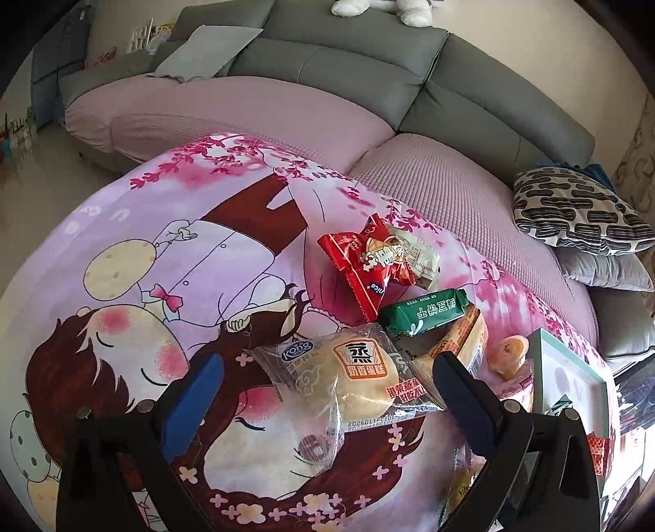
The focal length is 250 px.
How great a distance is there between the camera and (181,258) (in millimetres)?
171

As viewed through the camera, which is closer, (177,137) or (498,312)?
(498,312)

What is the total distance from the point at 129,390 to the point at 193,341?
5.9 cm

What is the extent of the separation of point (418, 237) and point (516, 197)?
1.441ft

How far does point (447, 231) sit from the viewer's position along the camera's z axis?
0.33 meters

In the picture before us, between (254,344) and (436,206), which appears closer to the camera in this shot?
(254,344)

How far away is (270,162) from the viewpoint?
0.29 metres

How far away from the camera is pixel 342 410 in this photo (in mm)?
117

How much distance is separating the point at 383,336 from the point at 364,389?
0.04 meters

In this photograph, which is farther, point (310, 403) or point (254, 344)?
point (254, 344)

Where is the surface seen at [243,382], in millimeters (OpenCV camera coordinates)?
(-54, 65, 148)

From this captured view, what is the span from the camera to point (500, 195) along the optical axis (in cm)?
48.0

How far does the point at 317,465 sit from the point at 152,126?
70.7 centimetres

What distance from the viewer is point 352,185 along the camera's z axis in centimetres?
32.4

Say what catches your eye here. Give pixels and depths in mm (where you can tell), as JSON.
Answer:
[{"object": "green bar", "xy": [425, 311], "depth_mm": 175}, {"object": "pink cartoon-print cloth", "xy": [172, 262], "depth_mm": 166}, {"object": "grey sofa", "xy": [368, 69], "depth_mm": 648}, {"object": "clear-wrapped steamed cake", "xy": [348, 380]}, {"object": "red packet", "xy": [368, 262], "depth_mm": 182}]

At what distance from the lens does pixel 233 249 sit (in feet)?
0.62

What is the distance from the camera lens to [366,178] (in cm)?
39.3

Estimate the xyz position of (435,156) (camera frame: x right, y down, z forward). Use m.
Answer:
(0.278, -0.319, 0.541)
